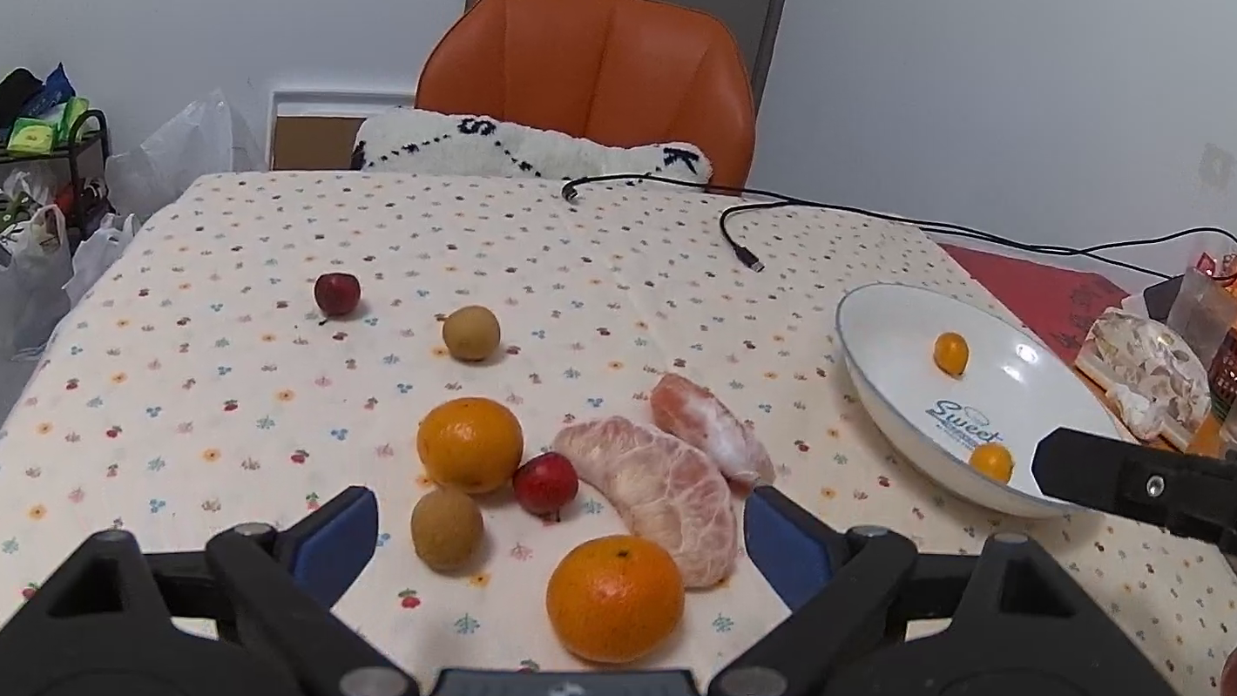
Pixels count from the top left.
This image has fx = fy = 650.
<question>A horizontal line sweeps down the photo from the top edge. Which of the small red fruit at (544, 484) or the round orange citrus fruit at (616, 598) does it touch first?</question>
<answer>the small red fruit</answer>
<question>If the photo were flipped upside down, which of the small red fruit at (544, 484) or the round orange citrus fruit at (616, 598) would end up nearer the top edge?</question>
<answer>the round orange citrus fruit</answer>
